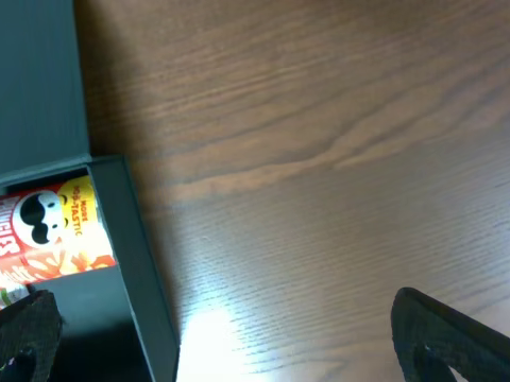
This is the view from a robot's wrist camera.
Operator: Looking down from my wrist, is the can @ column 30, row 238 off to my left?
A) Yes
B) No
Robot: A)
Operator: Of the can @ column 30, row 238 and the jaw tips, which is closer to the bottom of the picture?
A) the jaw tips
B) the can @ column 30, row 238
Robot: A)
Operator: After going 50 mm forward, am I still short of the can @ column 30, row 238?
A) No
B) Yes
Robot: B)
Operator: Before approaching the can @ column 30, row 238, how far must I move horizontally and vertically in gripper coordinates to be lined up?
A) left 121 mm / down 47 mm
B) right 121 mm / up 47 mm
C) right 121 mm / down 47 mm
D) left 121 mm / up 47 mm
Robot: A)
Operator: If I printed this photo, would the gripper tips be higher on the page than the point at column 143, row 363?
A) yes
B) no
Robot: A)
